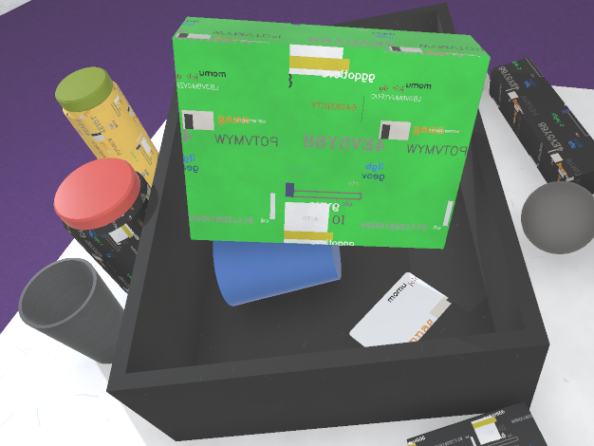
> Compare the depth of the ball at [560, 217] and the cup at [65, 297]; which is closer to the camera?
the ball
> Need depth of pixel [149, 115] from the camera.
87.5 inches
> which one is more distant pixel [428, 12] or pixel [569, 288]
pixel [428, 12]
> Need depth of pixel [576, 161] from the camera.
20.1 inches
> Range to pixel [348, 11]?
92.9 inches
> Could you estimate how far pixel [400, 254] is from the camera?
21.0 inches
> Compute the depth of pixel [355, 349] in camera coordinates.
14.0 inches
> Find the real distance, not the image one, between pixel [348, 11] and the cup at [65, 297].
83.8 inches
